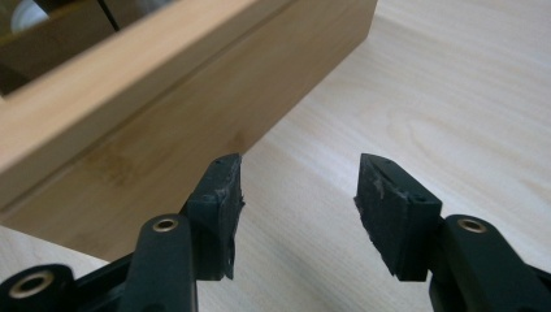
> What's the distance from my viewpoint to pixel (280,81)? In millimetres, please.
157 millimetres.
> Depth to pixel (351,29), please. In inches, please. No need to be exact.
8 inches.
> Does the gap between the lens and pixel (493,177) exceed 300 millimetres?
No.
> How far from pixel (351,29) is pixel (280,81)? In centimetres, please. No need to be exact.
8 centimetres.
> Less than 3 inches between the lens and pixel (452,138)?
No.
